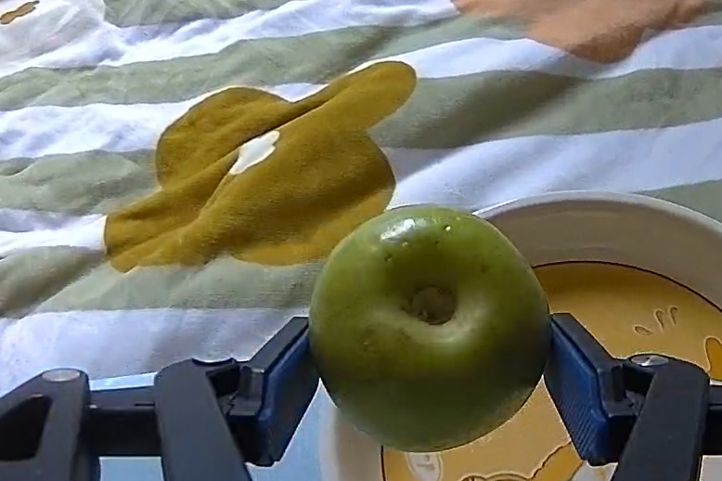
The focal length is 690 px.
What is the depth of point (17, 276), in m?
0.517
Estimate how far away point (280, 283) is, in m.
0.505
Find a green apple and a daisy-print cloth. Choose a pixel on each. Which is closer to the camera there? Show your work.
Green apple: at (431, 325), depth: about 12.3 cm
Daisy-print cloth: at (90, 128), depth: about 64.3 cm
Comparison: 12.3 < 64.3
Closer to the camera: green apple
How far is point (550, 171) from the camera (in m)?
0.576
